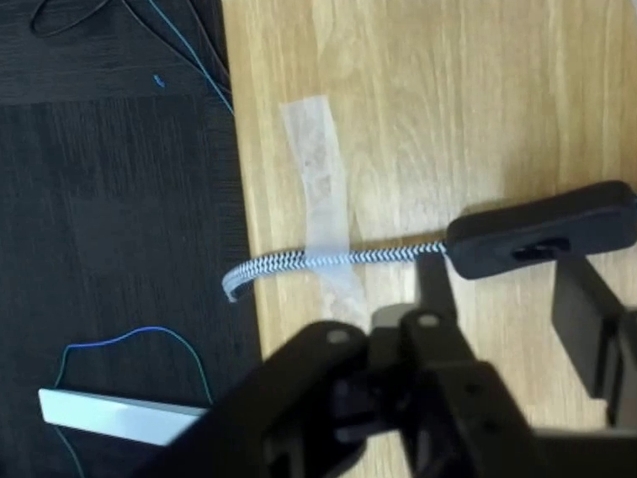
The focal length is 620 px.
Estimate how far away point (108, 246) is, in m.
1.19
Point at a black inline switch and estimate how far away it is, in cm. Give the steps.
Location: (582, 223)
Endpoints: (537, 201), (549, 260)
Span in pixels = sqrt((549 - 537)^2 + (260 - 201)^2) = 60 px
True span: about 1.8 cm
Distance from the camera = focal length * true span / span in pixels = 620 * 1.8 / 60 = 18.6 cm
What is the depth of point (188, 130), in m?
1.06
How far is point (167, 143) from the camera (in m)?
1.08
